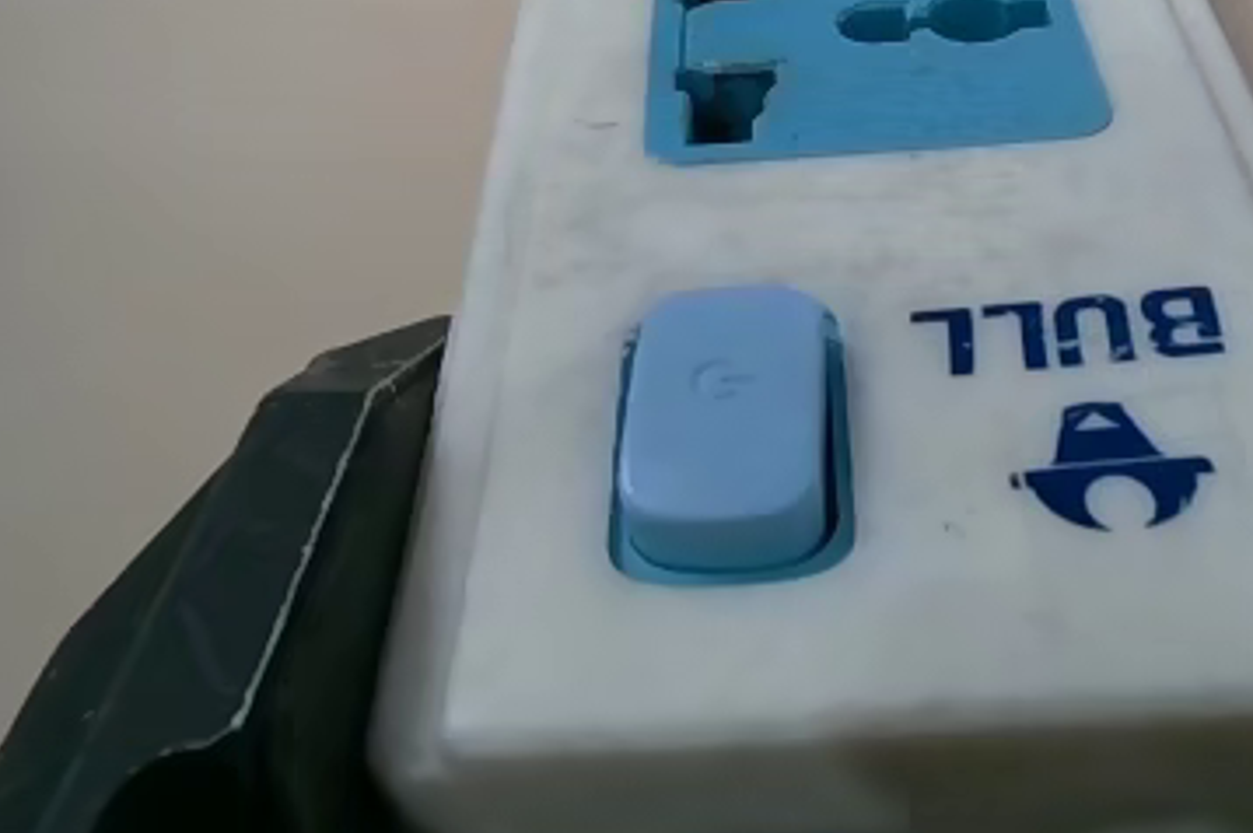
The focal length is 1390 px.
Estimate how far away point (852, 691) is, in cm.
6.3
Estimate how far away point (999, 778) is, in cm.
6.3
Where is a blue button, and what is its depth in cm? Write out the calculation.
Position in the image: (722, 428)
Edges: (621, 430), (827, 430)
Size in pixels = 827 - 621 = 206 px
Actual size ≈ 1.0 cm
Depth = focal length * actual size / size in pixels = 1390 * 1.0 / 206 = 6.7 cm
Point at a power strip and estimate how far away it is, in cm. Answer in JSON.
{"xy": [943, 558], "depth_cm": 6.8}
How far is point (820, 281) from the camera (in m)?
0.081
